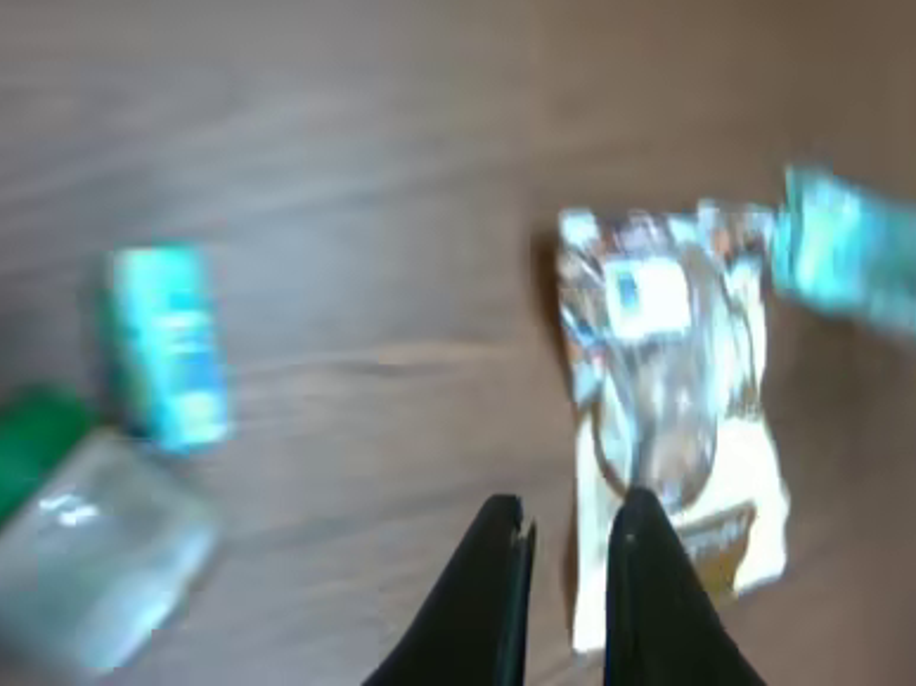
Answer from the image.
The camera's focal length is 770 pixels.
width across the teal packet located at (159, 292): 3.5 cm
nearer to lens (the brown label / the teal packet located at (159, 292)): the teal packet
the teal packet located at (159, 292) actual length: 7.4 cm
